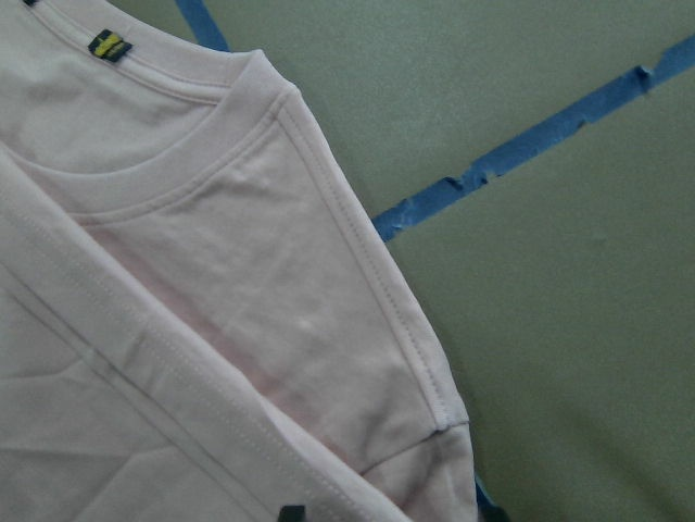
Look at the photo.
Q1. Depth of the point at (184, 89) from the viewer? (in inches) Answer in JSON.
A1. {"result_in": 8}

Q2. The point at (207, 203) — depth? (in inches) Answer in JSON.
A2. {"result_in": 7}

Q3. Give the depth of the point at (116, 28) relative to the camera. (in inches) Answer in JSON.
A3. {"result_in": 8}

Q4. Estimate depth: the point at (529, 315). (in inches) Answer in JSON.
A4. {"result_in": 7}

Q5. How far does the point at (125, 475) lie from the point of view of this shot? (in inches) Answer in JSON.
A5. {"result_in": 7}

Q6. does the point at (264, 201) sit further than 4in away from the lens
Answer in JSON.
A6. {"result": true}

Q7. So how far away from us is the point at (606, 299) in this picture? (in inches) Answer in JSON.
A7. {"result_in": 6}

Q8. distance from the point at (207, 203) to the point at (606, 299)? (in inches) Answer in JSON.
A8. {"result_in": 6}

